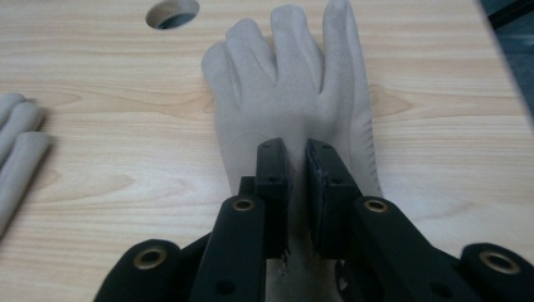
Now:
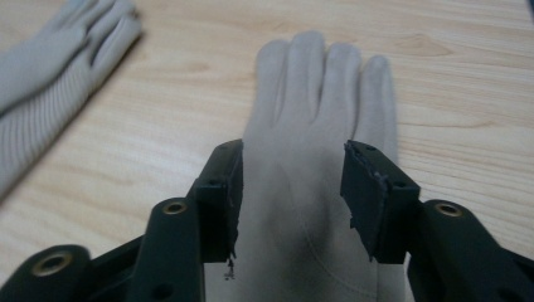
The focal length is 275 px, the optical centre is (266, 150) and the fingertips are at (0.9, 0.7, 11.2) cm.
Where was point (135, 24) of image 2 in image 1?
[39, 136]
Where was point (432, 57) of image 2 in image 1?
[392, 116]
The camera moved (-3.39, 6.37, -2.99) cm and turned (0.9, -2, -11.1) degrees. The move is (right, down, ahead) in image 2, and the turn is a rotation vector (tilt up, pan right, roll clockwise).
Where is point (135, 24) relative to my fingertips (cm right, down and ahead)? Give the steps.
Match in image 1: (39, 136)
Lens distortion: small
With the camera's turn undone = (39, 136) rotated by (-0.9, 2, 11.1) degrees = (61, 99)
Disparity in y = 99 - 24 = 75 px
Pixels from centre = 99 - 150 = -51 px
Depth = (focal length * move down - pixels from centre * move ahead) / disparity = (275 * 6.37 - (-51) * (-2.99)) / 75 = (1751.75 - 152.49) / 75 = 1599.26 / 75 = 21.3 cm
Right of the camera ≈ -10.3 cm
Down from the camera ≈ -9.9 cm
From the fingertips = (right, down, depth) - fingertips = (-10.3, -9.9, 21.3) - (0.9, 0.7, 11.2) = (-11.2, -10.6, 10.1) cm
Between the fingers? no
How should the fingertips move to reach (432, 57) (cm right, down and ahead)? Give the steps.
Match in image 1: (392, 116)
Lens distortion: small
With the camera's turn undone = (392, 116) rotated by (-0.9, 2, 11.1) degrees = (407, 146)
Disparity in y = 146 - 57 = 89 px
Pixels from centre = 146 - 150 = -4 px
Depth = (focal length * move down - pixels from centre * move ahead) / disparity = (275 * 6.37 - (-4) * (-2.99)) / 89 = (1751.75 - 11.96) / 89 = 1739.79 / 89 = 19.5 cm
Right of the camera ≈ 11.9 cm
Down from the camera ≈ -6.7 cm
From the fingertips = (right, down, depth) - fingertips = (11.9, -6.7, 19.5) - (0.9, 0.7, 11.2) = (11.0, -7.4, 8.3) cm
Between the fingers? no
